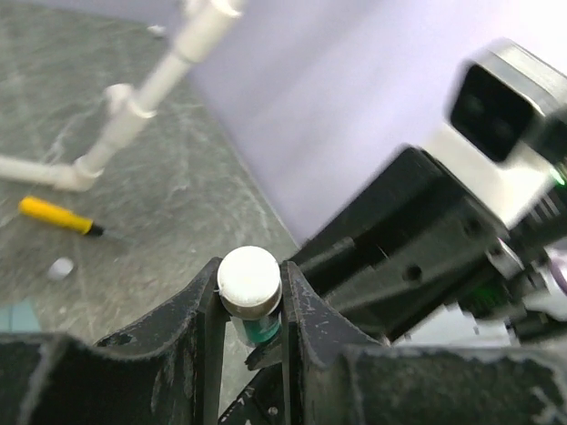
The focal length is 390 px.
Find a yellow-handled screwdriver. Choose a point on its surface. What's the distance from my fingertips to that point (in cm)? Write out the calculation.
Where the fingertips would meet: pixel (255, 267), depth ~ 14.9 cm
Yellow-handled screwdriver: pixel (41, 209), depth ~ 47.1 cm
Forward = object depth - fingertip depth = 47.1 - 14.9 = 32.2 cm
Right of the fingertips ~ -27.2 cm
Down from the fingertips ~ -3.1 cm
Straight-line distance = sqrt(forward**2 + right**2 + down**2) = sqrt(32.2**2 + (-27.2)**2 + (-3.1)**2) = 42.3 cm
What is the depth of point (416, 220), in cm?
19.5
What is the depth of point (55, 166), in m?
0.50
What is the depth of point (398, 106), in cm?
72.2
